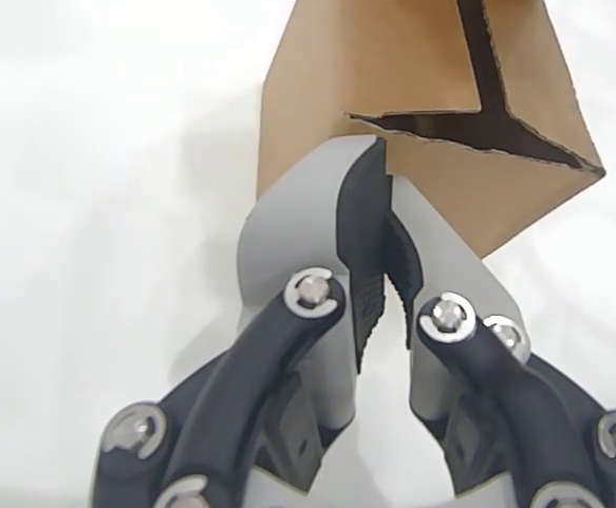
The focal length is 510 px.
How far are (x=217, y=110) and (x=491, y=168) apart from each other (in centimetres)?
11.2

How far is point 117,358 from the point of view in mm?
152

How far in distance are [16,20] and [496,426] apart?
0.204 metres

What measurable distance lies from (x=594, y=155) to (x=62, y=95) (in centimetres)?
17.5

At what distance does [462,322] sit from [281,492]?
1.47 inches

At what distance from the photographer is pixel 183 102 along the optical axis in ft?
0.633

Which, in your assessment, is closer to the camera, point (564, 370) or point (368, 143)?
point (368, 143)

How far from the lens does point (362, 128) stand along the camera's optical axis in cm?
11.3

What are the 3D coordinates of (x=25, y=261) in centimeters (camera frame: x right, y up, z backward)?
(-8.0, -0.2, -15.4)

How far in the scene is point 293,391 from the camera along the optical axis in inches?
3.40

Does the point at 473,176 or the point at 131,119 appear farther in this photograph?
the point at 131,119

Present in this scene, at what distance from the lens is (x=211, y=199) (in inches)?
7.12

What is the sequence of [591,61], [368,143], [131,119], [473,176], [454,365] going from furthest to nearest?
[591,61], [131,119], [473,176], [368,143], [454,365]

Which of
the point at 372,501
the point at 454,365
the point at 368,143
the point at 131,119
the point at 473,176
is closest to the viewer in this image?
the point at 454,365

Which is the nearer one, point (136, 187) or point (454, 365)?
point (454, 365)

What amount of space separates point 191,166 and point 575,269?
6.93 inches

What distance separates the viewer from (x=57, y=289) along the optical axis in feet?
0.506

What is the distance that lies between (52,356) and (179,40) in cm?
12.8

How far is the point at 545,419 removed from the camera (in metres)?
0.070

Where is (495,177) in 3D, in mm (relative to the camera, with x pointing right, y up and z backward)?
(52, 21, -135)

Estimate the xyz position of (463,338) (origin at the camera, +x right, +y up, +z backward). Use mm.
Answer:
(25, -14, -82)

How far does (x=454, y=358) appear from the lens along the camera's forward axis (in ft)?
0.263

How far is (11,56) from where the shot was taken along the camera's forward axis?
0.583 feet
